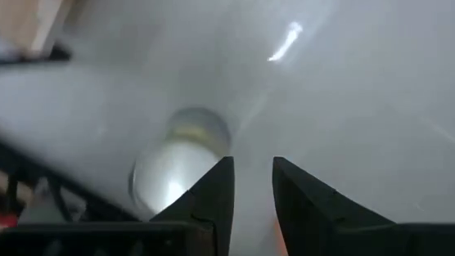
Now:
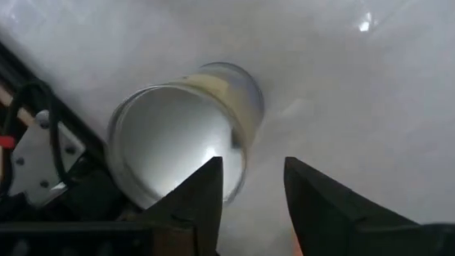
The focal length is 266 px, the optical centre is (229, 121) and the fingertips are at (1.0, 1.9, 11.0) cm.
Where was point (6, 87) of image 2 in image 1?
[1, 172]
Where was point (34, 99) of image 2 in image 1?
[30, 176]
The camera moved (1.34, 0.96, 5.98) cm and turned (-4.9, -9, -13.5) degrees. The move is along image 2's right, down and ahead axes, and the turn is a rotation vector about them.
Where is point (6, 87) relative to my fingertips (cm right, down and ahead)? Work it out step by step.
Same point in image 1: (1, 172)
Lens distortion: small
Corrected for the turn = (1, 172) rotated by (4.9, 9, 13.5) degrees = (64, 101)
Shift in x = 64 − 6 = 58 px
Pixels from centre = 64 − 229 = -165 px
Depth = (focal length × move right − pixels from centre × move ahead) / shift = (266 × 1.34 − (-165) × 5.98) / 58 = (356.44 − (-986.7)) / 58 = 1343.14 / 58 = 23.2 cm
Right of the camera ≈ -19.8 cm
Down from the camera ≈ -3.0 cm
Offset = (right, down, depth) − fingertips = (-19.8, -3.0, 23.2) − (1.0, 1.9, 11.0) = (-20.8, -4.9, 12.2) cm
Between the fingers? no
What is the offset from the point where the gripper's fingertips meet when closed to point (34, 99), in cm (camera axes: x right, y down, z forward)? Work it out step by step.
Same point in image 1: (30, 176)
Lens distortion: small
Corrected for the turn = (30, 176) rotated by (4.9, 9, 13.5) degrees = (86, 110)
Shift in x = 86 − 34 = 52 px
Pixels from centre = 86 − 229 = -143 px
Depth = (focal length × move right − pixels from centre × move ahead) / shift = (266 × 1.34 − (-143) × 5.98) / 52 = (356.44 − (-855.14)) / 52 = 1211.58 / 52 = 23.3 cm
Right of the camera ≈ -17.3 cm
Down from the camera ≈ -2.0 cm
Offset = (right, down, depth) − fingertips = (-17.3, -2.0, 23.3) − (1.0, 1.9, 11.0) = (-18.3, -3.9, 12.3) cm
Between the fingers? no
